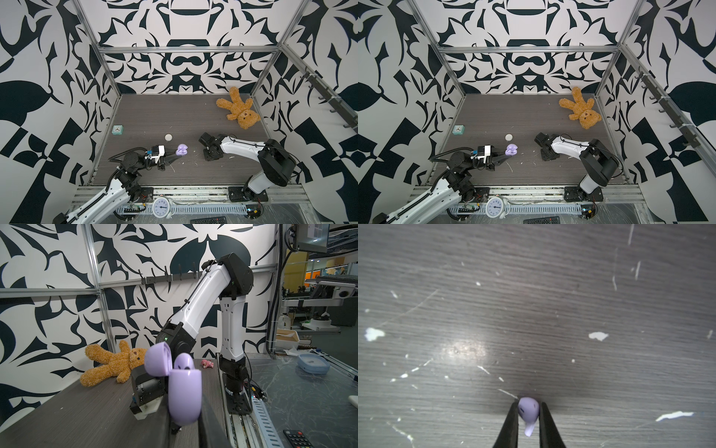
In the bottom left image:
Please work out how wide the lid at 157,358 is. [mm] Return JSON.
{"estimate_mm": 17}
How much jaw opening does the seated earbud at 184,362 require (mm)? Return JSON.
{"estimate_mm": 11}
Please tell me the depth of the lid at 157,358 as seen from the camera. [mm] Return JSON.
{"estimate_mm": 75}
